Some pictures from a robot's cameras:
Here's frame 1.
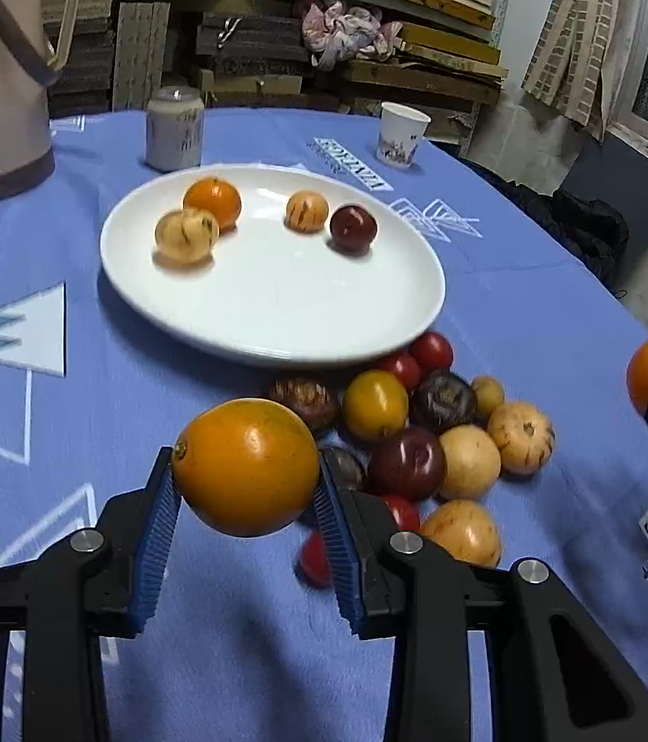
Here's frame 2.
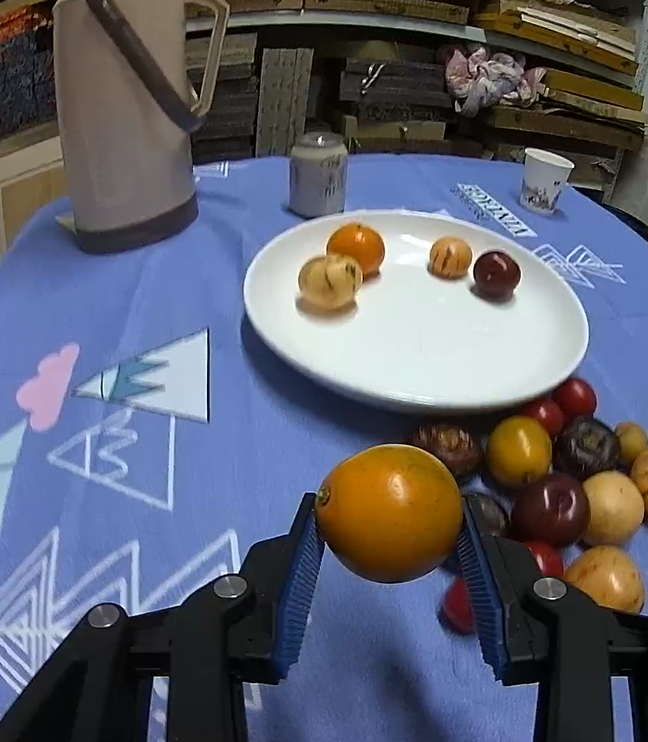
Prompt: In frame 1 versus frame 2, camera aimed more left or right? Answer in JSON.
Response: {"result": "right"}

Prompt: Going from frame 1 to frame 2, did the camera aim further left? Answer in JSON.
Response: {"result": "yes"}

